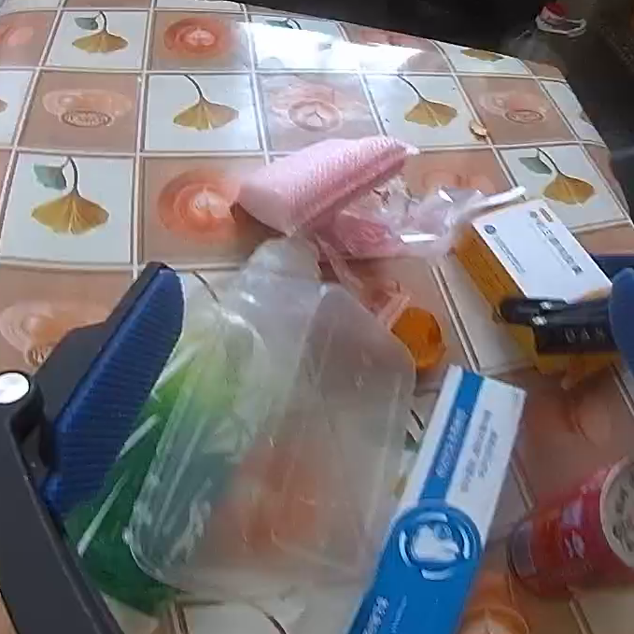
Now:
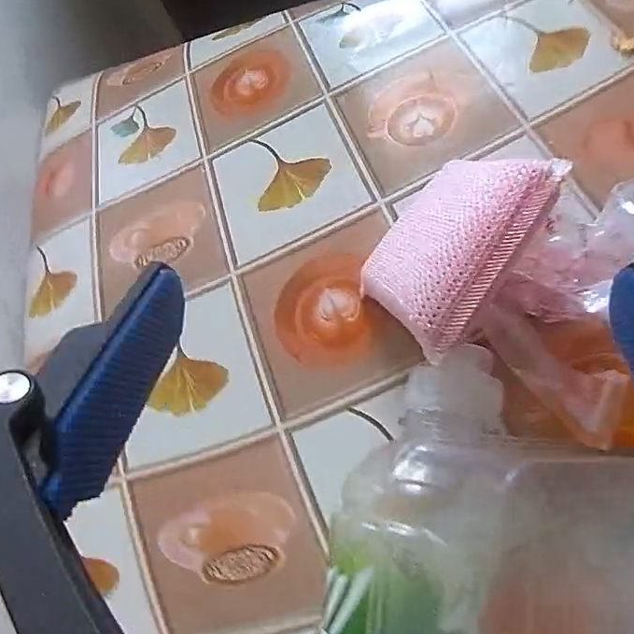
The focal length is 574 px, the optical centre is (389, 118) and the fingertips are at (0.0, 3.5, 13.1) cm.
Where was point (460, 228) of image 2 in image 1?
[329, 161]
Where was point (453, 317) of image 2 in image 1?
[309, 206]
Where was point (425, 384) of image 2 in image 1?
[273, 249]
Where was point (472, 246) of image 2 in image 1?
[336, 172]
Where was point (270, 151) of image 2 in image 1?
[196, 88]
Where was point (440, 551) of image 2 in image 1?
[257, 348]
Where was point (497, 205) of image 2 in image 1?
[363, 153]
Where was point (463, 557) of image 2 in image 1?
[269, 364]
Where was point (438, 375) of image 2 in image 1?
[285, 245]
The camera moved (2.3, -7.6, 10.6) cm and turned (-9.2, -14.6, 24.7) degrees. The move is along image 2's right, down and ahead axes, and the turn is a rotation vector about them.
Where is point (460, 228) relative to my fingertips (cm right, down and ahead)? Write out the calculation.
Match in image 1: (329, 161)
Lens distortion: small
Without the rotation = (329, 161) rotated by (9.2, 14.6, -24.7) degrees = (476, 61)
Disparity in y = 61 - 228 = -167 px
Pixels from centre = 61 - 118 = -57 px
Depth = (focal length · move down - pixels from centre · move ahead) / disparity = (574 · (-7.6) - (-57) · 10.6) / (-167) = (-4362.4 - (-604.2)) / (-167) = -3758.2 / (-167) = 22.5 cm
Right of the camera = (x - centre x) · depth / focal length = (460 - 389) · 22.5 / 574 = 2.8 cm
Down from the camera = (y - centre y) · depth / focal length = (228 - 118) · 22.5 / 574 = 4.3 cm
Offset = (right, down, depth) - fingertips = (2.8, 4.3, 22.5) - (0.0, 3.5, 13.1) = (2.8, 0.8, 9.4) cm
Between the fingers? no
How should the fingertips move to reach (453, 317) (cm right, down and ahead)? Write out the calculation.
Match in image 1: (309, 206)
Lens distortion: small
Without the rotation = (309, 206) rotated by (9.2, 14.6, -24.7) degrees = (476, 110)
Disparity in y = 110 - 317 = -207 px
Pixels from centre = 110 - 118 = -8 px
Depth = (focal length · move down - pixels from centre · move ahead) / disparity = (574 · (-7.6) - (-8) · 10.6) / (-207) = (-4362.4 - (-84.8)) / (-207) = -4277.6 / (-207) = 20.7 cm
Right of the camera ≈ 2.4 cm
Down from the camera ≈ 7.5 cm
Offset = (right, down, depth) - fingertips = (2.4, 7.5, 20.7) - (0.0, 3.5, 13.1) = (2.4, 4.0, 7.6) cm
Between the fingers? no
